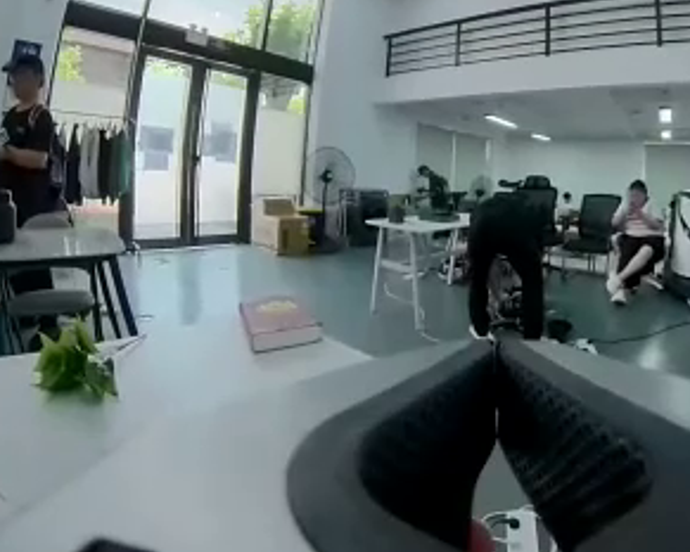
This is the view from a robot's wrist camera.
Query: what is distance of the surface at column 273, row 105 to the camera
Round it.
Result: 507 cm
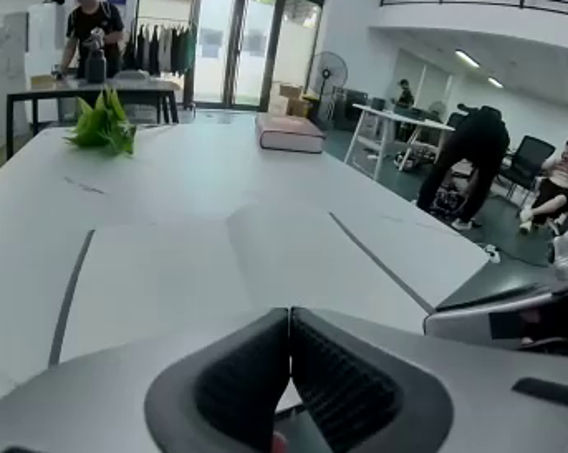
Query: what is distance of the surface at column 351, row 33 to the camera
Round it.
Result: 407 cm
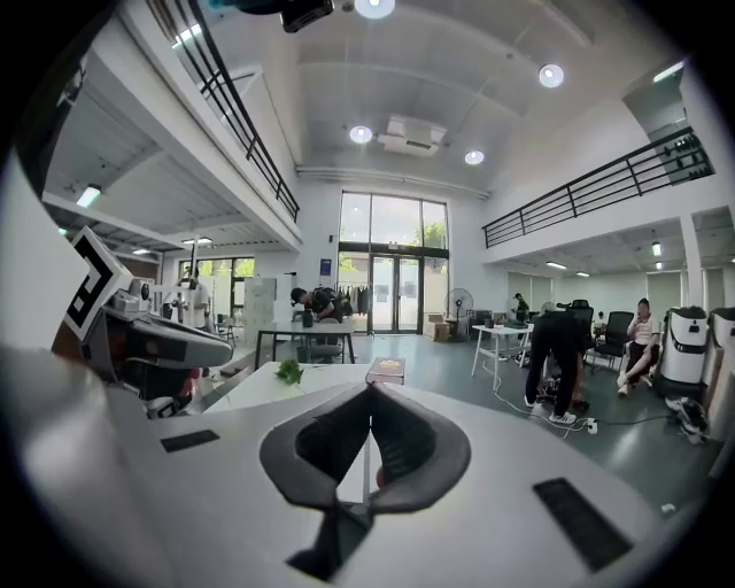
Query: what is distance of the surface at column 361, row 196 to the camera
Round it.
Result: 502 cm
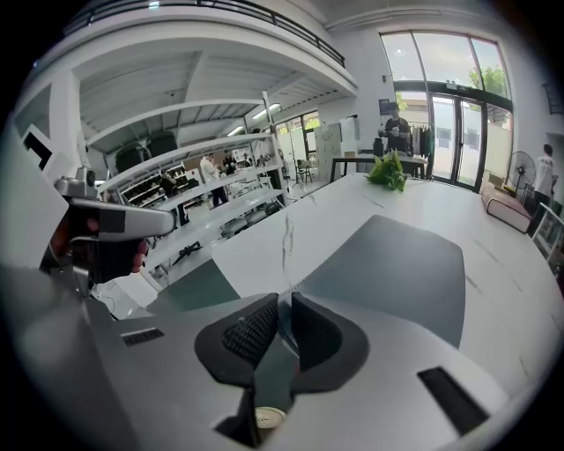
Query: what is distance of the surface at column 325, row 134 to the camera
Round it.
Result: 359 cm
